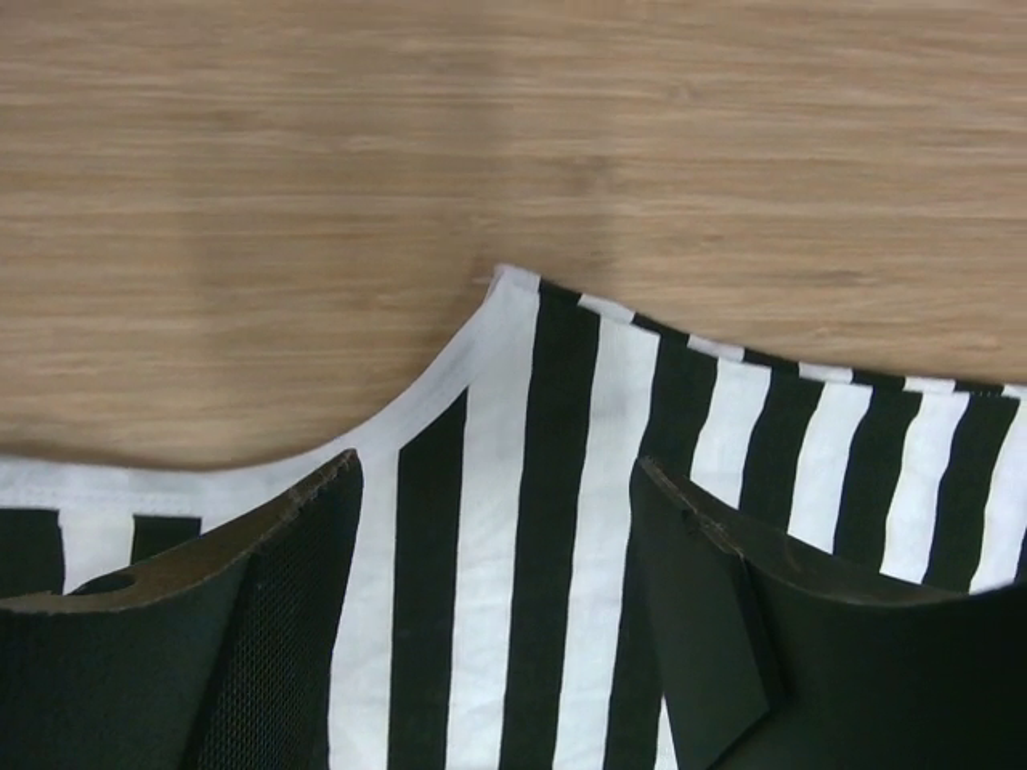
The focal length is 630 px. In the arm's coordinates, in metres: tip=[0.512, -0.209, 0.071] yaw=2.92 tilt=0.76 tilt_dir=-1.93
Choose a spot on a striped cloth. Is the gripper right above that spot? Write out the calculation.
Striped cloth: at (493, 645)
Spot straight below the gripper: (482, 427)
Error right in the image ≈ 0.003 m
Error up in the image ≈ -0.075 m
Image right, in the arm's axes = (cos(yaw), sin(yaw)) = (cos(2.92), sin(2.92)) = (-0.976, 0.220)
Image up, in the arm's axes = (-sin(yaw), cos(yaw)) = (-0.220, -0.976)
Move = error right × image right + error up × image up = 0.003 × (-0.976, 0.220) + (-0.075) × (-0.220, -0.976) = (0.014, 0.074) m
Target = tip + move = (0.512, -0.209) + (0.014, 0.074) = (0.526, -0.135) m
Length of the move = √(0.014² + 0.074²) = 0.075 m
Lined up (within 0.02 m)? 0.075 ≥ 0.02, so no
